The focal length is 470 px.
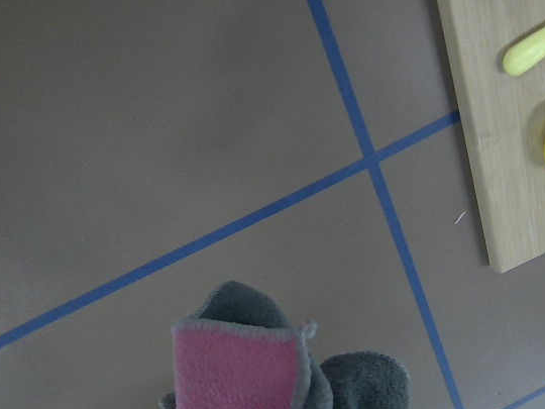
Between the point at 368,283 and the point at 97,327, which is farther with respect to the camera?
the point at 368,283

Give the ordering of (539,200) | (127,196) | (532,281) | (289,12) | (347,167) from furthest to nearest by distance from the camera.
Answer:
1. (532,281)
2. (539,200)
3. (347,167)
4. (127,196)
5. (289,12)

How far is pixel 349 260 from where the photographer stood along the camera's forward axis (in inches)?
16.49

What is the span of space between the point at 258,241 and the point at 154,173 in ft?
0.34

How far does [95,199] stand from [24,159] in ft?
0.17

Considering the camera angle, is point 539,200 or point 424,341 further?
point 424,341

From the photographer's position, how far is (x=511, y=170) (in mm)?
399

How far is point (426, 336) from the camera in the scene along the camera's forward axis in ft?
1.57

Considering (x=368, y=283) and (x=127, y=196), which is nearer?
(x=127, y=196)

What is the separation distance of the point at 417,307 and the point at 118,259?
28.5 centimetres

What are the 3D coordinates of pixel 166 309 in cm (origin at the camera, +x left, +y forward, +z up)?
(9.0, 39.7, -8.9)

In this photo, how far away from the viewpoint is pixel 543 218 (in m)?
0.43

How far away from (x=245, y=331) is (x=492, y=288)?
40.6 centimetres

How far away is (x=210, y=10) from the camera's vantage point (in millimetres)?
313

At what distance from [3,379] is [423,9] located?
0.44 meters

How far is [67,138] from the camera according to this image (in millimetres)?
325

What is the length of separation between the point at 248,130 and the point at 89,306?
0.625ft

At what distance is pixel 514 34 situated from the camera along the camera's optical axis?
0.35 m

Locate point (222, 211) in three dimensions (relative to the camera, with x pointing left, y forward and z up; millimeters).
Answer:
(39, 372, -6)

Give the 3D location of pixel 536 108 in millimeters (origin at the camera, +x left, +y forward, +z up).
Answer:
(-216, 379, 78)

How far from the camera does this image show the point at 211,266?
1.281 feet

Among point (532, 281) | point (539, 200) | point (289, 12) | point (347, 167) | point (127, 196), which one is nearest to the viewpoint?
point (289, 12)

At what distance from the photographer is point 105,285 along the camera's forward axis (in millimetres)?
376
